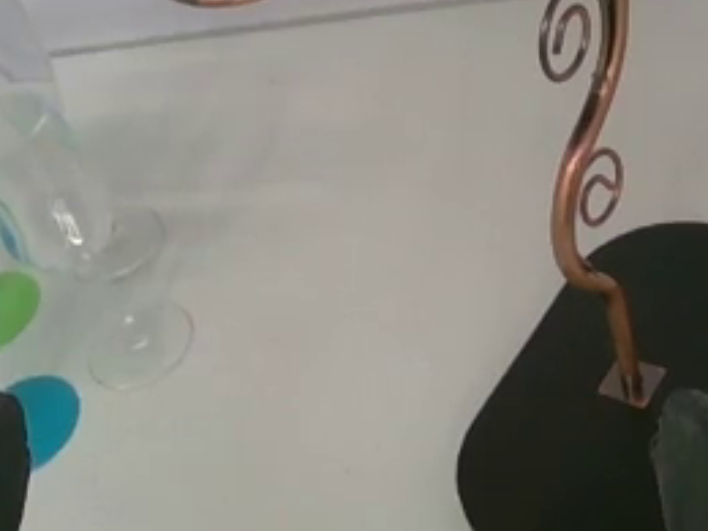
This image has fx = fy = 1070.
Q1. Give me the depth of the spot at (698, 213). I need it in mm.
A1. 601 millimetres

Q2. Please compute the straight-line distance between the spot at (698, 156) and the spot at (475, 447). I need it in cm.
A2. 23.9 centimetres

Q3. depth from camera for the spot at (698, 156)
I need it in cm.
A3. 63.1 centimetres

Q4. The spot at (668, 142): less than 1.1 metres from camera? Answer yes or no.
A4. yes

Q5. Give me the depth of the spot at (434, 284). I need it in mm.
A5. 623 millimetres

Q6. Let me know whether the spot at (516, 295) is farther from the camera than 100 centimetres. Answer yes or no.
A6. no

